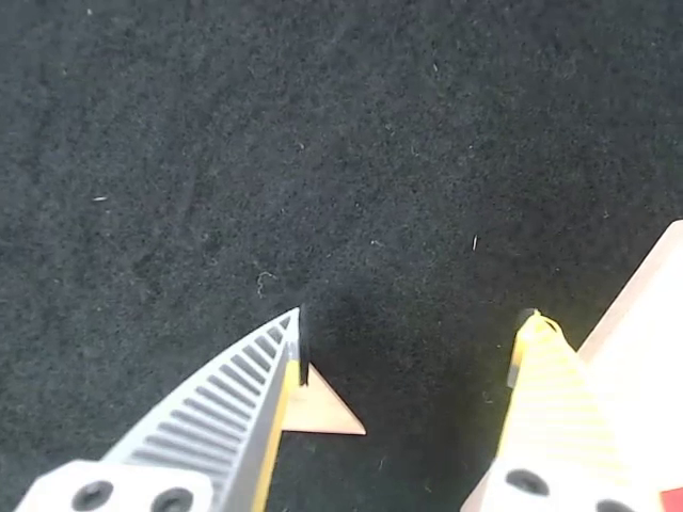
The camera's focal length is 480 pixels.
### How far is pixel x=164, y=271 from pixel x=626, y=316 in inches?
The segment joining pixel x=164, y=271 and pixel x=626, y=316 has a length of 5.7 inches.

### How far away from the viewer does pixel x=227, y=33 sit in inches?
The camera is separated from pixel x=227, y=33 by 5.6 inches.

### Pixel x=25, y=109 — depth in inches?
The distance between the lens and pixel x=25, y=109 is 5.4 inches.

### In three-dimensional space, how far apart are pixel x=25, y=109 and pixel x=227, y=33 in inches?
The distance from pixel x=25, y=109 to pixel x=227, y=33 is 2.4 inches.

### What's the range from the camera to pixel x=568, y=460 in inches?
Pixel x=568, y=460 lies at roughly 3.0 inches from the camera.

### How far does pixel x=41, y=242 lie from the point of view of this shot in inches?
Pixel x=41, y=242 appears at a camera distance of 5.5 inches.

